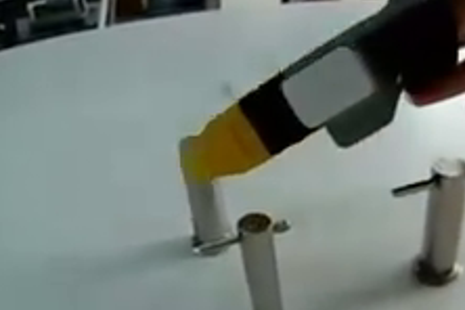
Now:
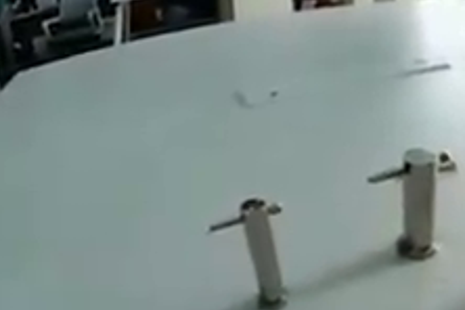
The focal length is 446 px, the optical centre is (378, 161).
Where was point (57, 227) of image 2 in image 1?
[21, 227]
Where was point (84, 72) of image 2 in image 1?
[65, 55]
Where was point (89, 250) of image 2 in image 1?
[54, 257]
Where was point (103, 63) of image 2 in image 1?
[85, 47]
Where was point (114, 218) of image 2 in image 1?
[84, 220]
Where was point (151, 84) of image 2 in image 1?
[133, 70]
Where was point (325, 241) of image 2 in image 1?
[330, 260]
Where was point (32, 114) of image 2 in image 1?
[5, 96]
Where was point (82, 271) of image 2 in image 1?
[46, 282]
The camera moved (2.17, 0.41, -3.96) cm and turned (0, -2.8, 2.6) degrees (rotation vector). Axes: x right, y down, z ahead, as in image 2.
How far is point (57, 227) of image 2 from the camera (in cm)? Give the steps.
Same point in image 1: (21, 227)
Lens distortion: too large to triangulate
Estimated depth ≈ 28.4 cm
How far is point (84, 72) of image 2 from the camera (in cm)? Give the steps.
Same point in image 1: (65, 55)
Lens distortion: too large to triangulate
Estimated depth ≈ 69.4 cm
